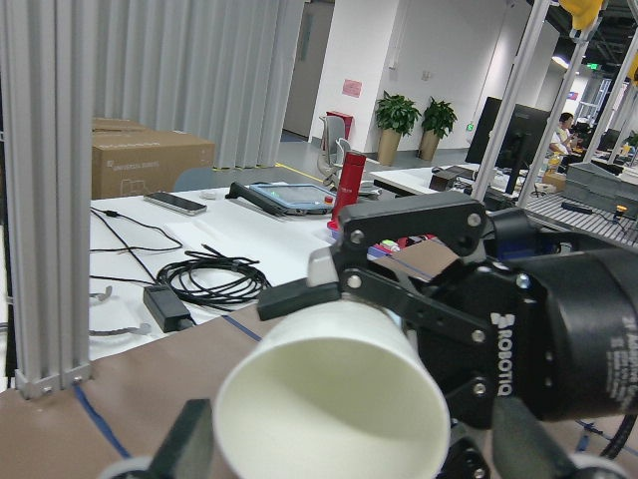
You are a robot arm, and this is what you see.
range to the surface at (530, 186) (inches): 72
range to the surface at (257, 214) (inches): 54
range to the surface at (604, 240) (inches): 9
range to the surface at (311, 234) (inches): 51
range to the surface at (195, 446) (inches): 5
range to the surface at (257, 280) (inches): 38
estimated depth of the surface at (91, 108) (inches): 16
